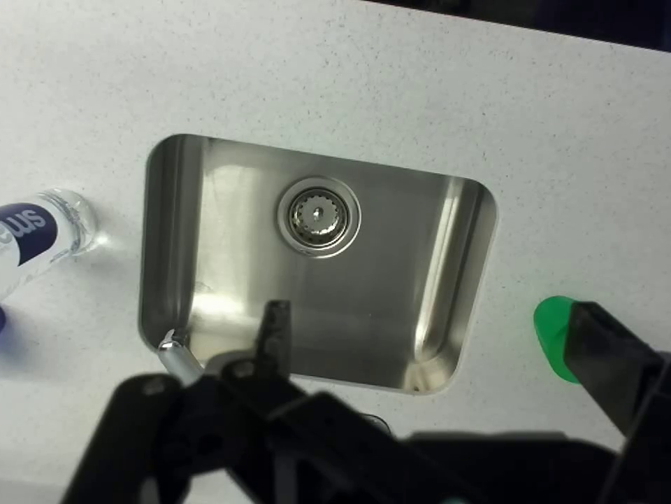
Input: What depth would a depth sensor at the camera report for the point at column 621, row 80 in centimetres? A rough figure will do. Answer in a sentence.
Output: I'd estimate 51 cm.
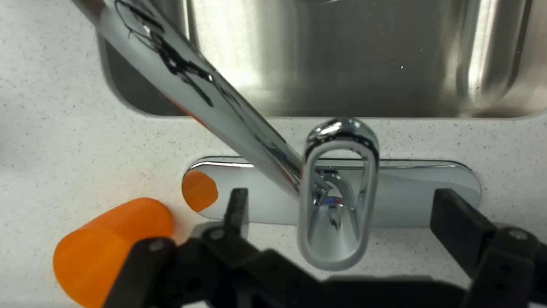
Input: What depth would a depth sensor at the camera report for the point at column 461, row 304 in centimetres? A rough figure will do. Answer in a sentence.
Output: I'd estimate 8 cm.
